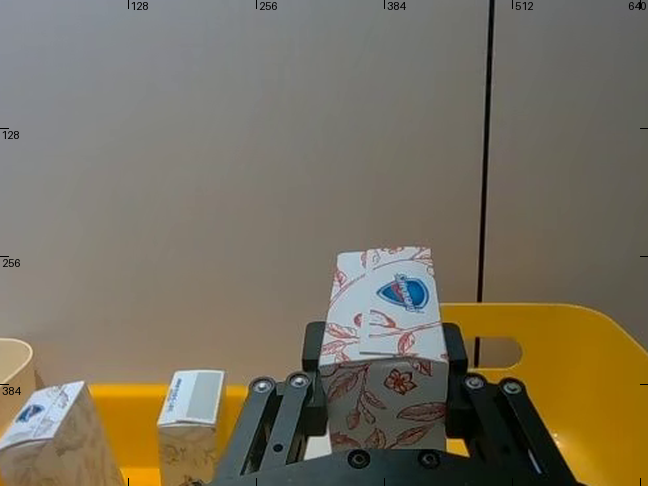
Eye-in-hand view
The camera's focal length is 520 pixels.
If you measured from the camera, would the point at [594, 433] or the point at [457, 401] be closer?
point at [457, 401]
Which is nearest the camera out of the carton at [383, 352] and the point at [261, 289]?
carton at [383, 352]
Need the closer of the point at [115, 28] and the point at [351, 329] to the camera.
point at [351, 329]
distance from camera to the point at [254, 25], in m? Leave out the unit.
0.387
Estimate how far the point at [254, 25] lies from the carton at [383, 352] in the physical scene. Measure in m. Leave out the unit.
0.317
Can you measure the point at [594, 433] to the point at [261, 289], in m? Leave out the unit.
0.291
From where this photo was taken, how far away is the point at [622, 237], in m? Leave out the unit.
0.409
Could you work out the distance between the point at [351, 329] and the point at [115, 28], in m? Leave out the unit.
0.349
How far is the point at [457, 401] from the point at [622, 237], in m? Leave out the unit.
0.336
